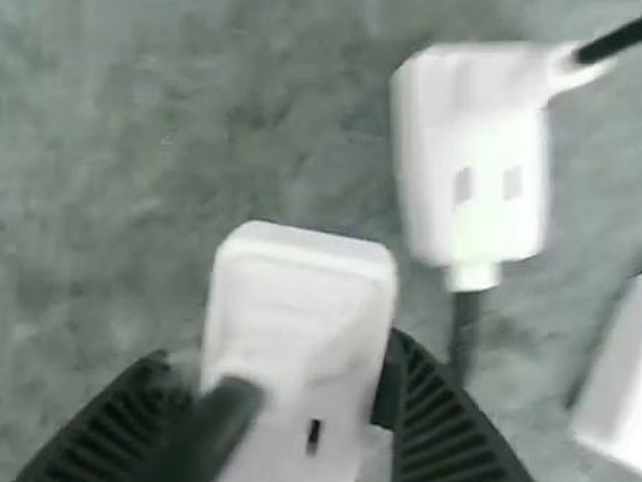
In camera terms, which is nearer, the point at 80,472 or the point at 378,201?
the point at 80,472

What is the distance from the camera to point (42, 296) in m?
0.15

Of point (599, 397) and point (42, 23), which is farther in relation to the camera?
point (599, 397)

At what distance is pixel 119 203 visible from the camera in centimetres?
15.2

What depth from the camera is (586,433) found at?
17.8 centimetres

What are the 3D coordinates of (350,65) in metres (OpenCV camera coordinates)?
(0.007, -0.043, 0.161)

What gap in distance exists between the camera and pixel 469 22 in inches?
6.56

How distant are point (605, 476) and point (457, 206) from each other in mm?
91

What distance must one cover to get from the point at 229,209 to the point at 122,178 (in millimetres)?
26

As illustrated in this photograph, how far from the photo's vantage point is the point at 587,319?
0.18m

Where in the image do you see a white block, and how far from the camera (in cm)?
(302, 294), 11.0 cm

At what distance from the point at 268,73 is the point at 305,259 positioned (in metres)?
0.07

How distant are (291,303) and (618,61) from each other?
11.9 cm

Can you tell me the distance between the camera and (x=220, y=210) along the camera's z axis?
157 millimetres

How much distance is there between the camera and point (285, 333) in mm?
112

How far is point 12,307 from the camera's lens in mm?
149

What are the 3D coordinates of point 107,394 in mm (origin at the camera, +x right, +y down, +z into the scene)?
(-34, 25, 104)

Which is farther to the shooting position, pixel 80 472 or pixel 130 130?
pixel 130 130
